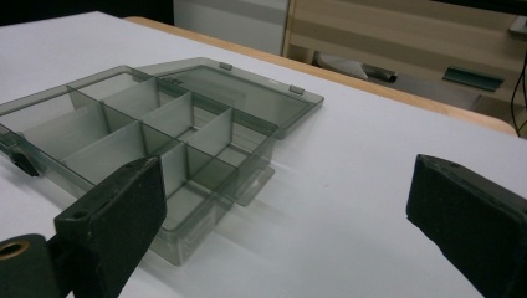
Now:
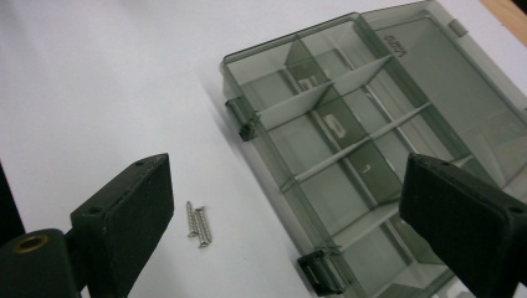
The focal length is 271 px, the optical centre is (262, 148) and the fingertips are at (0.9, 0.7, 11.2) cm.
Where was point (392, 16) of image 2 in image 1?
[170, 68]
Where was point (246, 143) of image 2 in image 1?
[37, 178]
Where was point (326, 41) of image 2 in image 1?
[108, 89]
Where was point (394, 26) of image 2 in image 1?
[174, 74]
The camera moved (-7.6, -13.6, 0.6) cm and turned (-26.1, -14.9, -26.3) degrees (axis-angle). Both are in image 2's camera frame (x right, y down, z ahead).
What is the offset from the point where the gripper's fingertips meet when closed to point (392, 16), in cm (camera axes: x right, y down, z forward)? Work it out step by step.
Match in image 1: (170, 68)
Lens distortion: small
Without the rotation = (170, 68) rotated by (26.1, 14.9, 26.3) degrees = (316, -118)
Parallax in y = -118 − 16 = -134 px
Pixels from centre = -118 − 148 = -266 px
Depth = (focal length × move down − pixels from centre × move ahead) / parallax = (271 × (-13.6) − (-266) × 0.6) / (-134) = (-3685.6 − (-159.6)) / (-134) = -3526 / (-134) = 26.3 cm
Right of the camera ≈ 12.7 cm
Down from the camera ≈ -13.0 cm
Offset = (right, down, depth) − fingertips = (12.7, -13.0, 26.3) − (0.9, 0.7, 11.2) = (11.8, -13.7, 15.1) cm
Would the fingertips close on that exact spot? no
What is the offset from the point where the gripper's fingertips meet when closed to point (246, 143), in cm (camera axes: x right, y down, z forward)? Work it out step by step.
Match in image 1: (37, 178)
Lens distortion: small
Without the rotation = (37, 178) rotated by (26.1, 14.9, 26.3) degrees = (152, -28)
Parallax in y = -28 − 143 = -171 px
Pixels from centre = -28 − 148 = -176 px
Depth = (focal length × move down − pixels from centre × move ahead) / parallax = (271 × (-13.6) − (-176) × 0.6) / (-171) = (-3685.6 − (-105.6)) / (-171) = -3580 / (-171) = 20.9 cm
Right of the camera = (x − centre x) × depth / focal length = (246 − 262) × 20.9 / 271 = -1.2 cm
Down from the camera = (y − centre y) × depth / focal length = (143 − 148) × 20.9 / 271 = -0.4 cm
Offset = (right, down, depth) − fingertips = (-1.2, -0.4, 20.9) − (0.9, 0.7, 11.2) = (-2.1, -1.1, 9.7) cm
Would the fingertips close on that exact spot? no
